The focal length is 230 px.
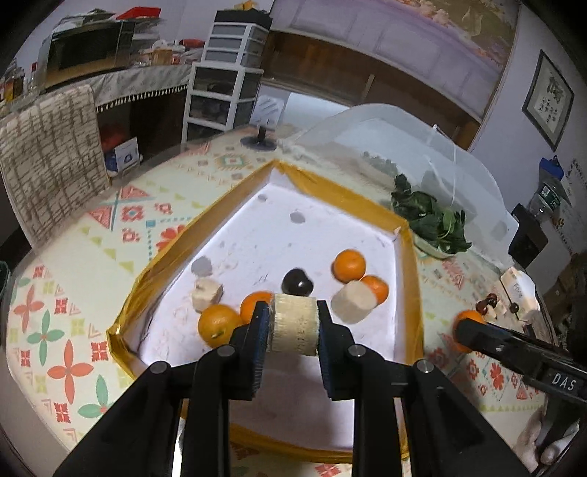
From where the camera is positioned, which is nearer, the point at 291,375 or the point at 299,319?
the point at 299,319

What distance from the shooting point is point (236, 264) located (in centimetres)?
22.2

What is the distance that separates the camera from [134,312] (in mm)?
124

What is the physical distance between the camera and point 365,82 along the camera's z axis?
3.772 feet

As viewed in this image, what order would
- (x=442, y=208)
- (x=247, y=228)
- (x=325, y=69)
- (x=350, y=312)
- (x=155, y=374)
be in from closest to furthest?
(x=155, y=374)
(x=350, y=312)
(x=247, y=228)
(x=442, y=208)
(x=325, y=69)

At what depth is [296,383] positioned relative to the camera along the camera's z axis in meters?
0.156

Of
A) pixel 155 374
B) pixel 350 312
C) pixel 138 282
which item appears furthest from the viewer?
pixel 350 312

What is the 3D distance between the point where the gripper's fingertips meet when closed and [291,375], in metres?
0.073

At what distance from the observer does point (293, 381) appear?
157 millimetres

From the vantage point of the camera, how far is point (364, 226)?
34.2cm

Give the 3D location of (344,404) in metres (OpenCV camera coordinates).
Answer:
(0.044, 0.129, 0.151)

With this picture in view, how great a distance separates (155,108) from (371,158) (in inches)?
59.98

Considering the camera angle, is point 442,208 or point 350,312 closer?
point 350,312

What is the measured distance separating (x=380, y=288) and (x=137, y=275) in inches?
9.60

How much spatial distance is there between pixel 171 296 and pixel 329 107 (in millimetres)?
939

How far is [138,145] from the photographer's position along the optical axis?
1.277 metres

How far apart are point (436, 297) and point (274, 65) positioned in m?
1.757

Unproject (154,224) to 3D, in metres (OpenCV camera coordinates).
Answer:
(-0.160, -0.029, 0.228)

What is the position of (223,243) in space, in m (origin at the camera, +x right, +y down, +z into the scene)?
(-0.074, -0.006, 0.236)

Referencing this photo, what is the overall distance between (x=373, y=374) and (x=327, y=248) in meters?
0.222

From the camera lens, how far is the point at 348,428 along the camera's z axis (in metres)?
0.135

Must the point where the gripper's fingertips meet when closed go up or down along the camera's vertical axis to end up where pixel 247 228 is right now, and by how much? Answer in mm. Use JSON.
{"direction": "up", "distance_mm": 59}

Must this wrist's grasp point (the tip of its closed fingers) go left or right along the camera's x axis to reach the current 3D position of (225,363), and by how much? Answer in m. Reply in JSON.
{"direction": "left", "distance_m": 0.023}

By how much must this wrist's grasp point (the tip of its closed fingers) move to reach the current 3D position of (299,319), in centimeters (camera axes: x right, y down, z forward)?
(0.4, -0.1, -2.7)

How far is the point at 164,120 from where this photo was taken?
47.77 inches

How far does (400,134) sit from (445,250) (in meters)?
0.330
